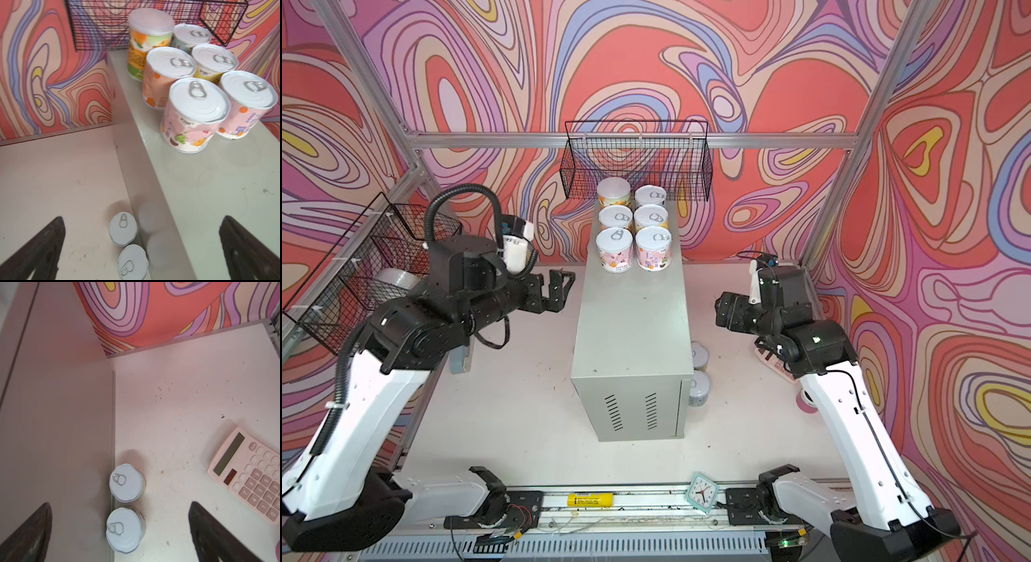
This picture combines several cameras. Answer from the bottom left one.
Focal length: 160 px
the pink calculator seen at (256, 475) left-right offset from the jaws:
280 mm right.
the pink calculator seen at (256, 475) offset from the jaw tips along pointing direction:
169 mm.
